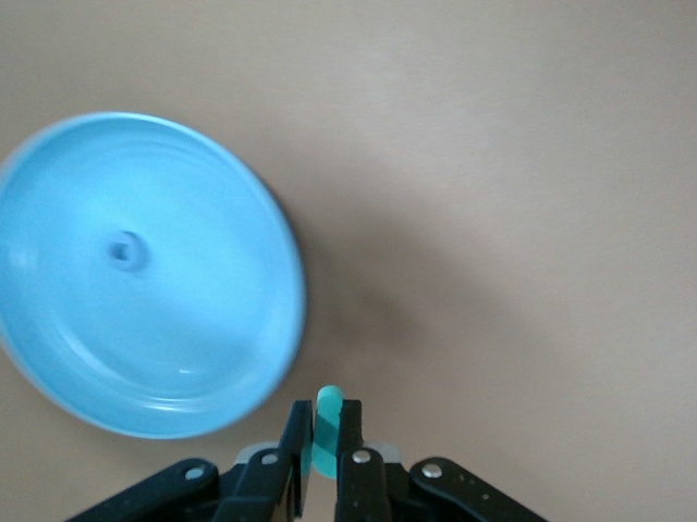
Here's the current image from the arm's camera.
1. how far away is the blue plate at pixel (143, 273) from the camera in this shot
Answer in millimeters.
approx. 267 mm
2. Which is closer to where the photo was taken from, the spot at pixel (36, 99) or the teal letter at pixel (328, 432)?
the teal letter at pixel (328, 432)
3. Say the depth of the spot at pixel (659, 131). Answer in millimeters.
approx. 221 mm
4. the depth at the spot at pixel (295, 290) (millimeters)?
approx. 237 mm
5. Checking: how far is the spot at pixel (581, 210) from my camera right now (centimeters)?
approx. 23.4 cm
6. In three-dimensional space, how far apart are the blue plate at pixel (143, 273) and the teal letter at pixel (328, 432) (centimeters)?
approx. 18.1 cm
